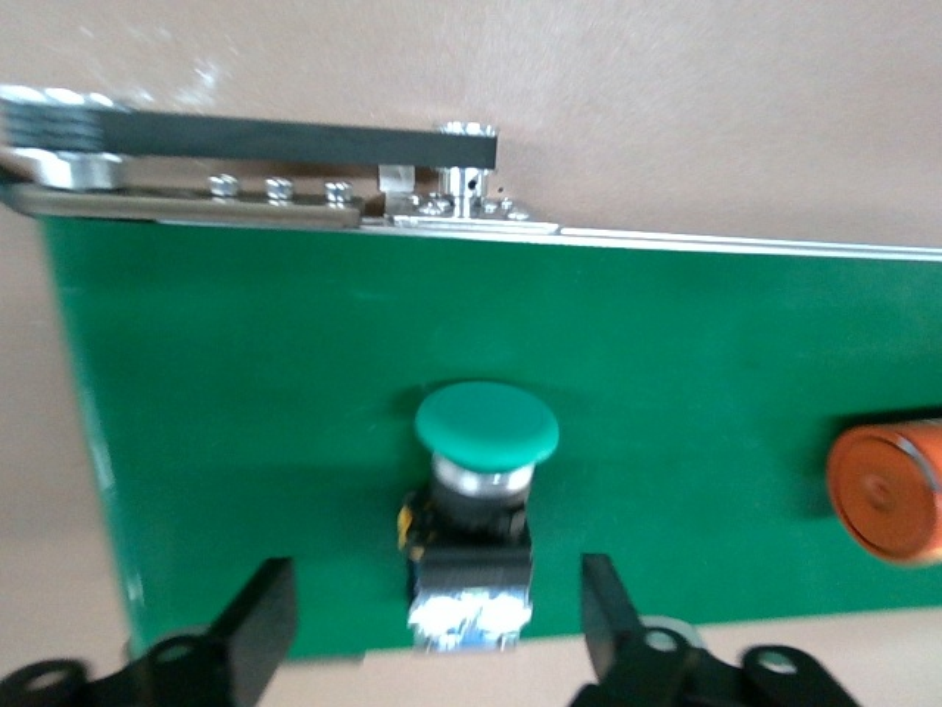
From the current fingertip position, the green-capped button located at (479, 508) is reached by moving 1.1 cm to the right, 1.9 cm up and 0.1 cm forward.
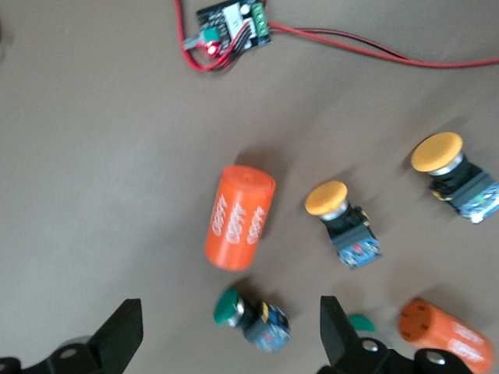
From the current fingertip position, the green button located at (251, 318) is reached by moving 1.0 cm to the right, 8.4 cm down and 14.2 cm forward.
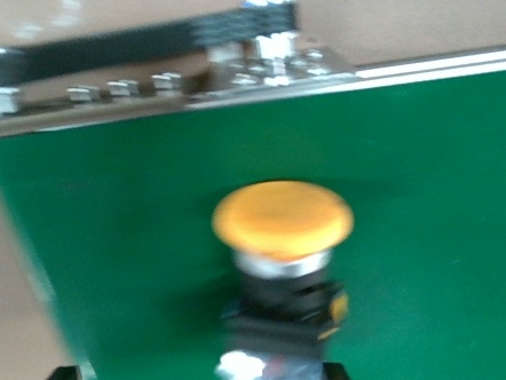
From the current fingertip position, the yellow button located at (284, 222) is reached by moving 2.8 cm to the right, 5.9 cm up and 1.1 cm back.
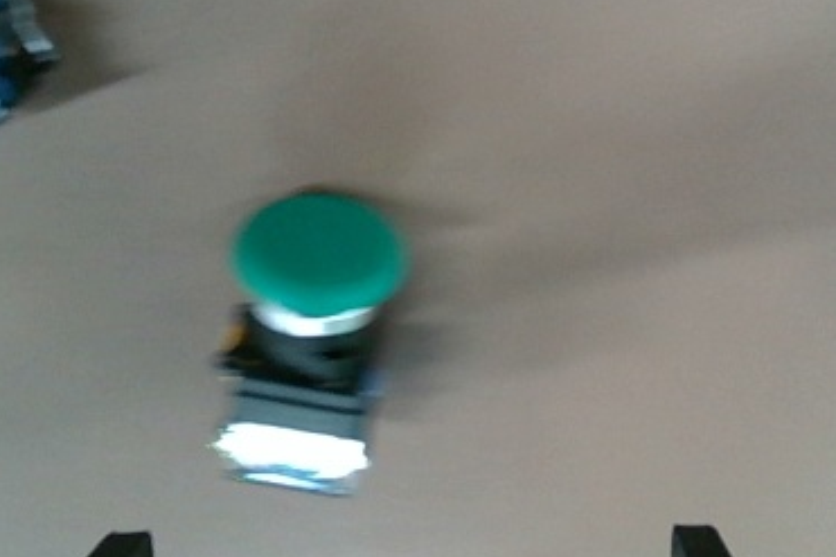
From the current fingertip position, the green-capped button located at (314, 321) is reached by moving 2.6 cm to the left, 3.6 cm up and 3.6 cm forward.
